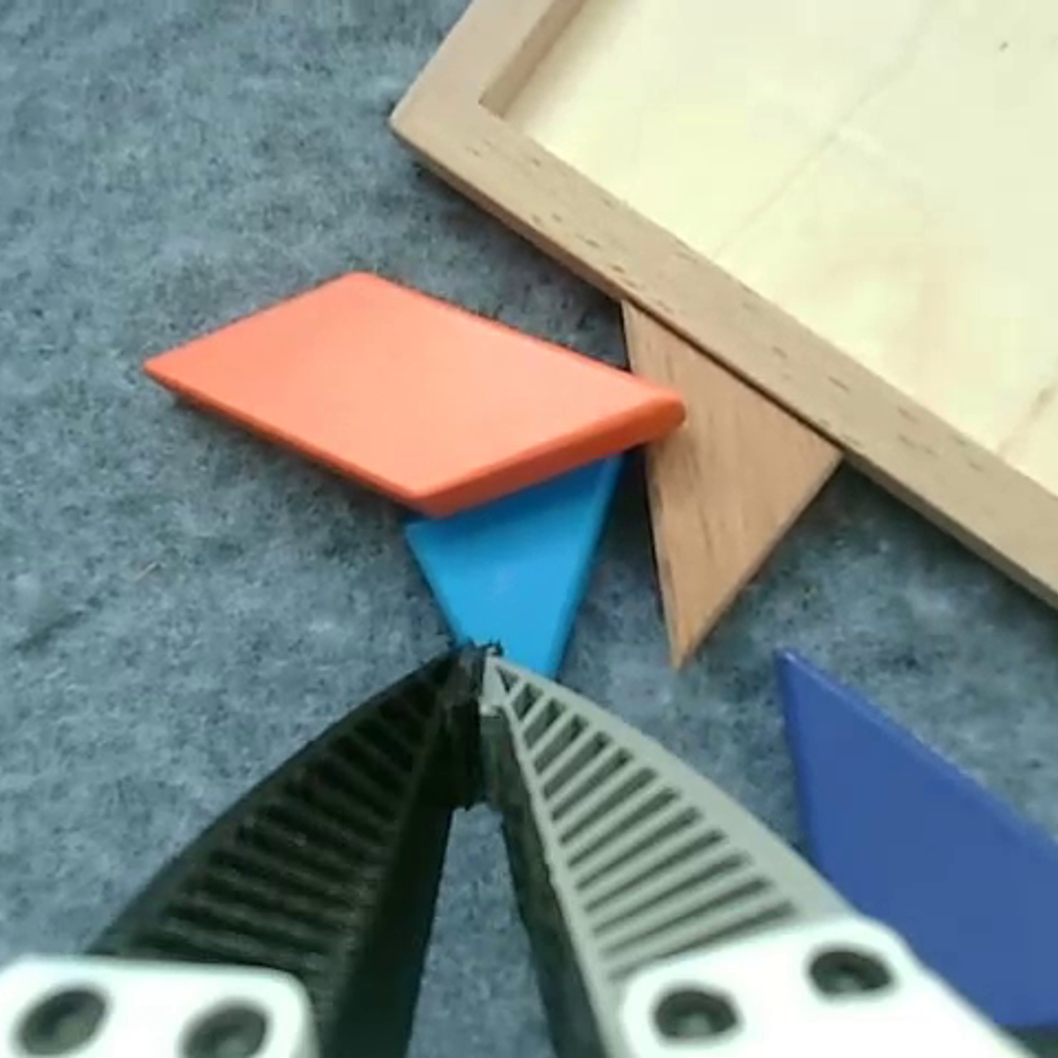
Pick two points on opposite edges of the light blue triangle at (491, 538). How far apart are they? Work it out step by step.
Physical size ≈ 2.2 cm
Edges: (425, 518), (589, 568)
Size in the image = √((589 − 425)² + (568 − 518)²) = 171 px
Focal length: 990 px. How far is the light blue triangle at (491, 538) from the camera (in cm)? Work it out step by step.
Distance = focal length × physical size ÷ size in the image = 990 × 2.2 ÷ 171 = 12.7 cm
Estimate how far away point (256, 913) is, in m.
0.08
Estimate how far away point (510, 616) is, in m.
0.12
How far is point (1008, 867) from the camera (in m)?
0.11
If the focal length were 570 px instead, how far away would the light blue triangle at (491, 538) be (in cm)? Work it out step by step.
Distance = focal length × physical size ÷ size in the image = 570 × 2.2 ÷ 171 = 7.3 cm
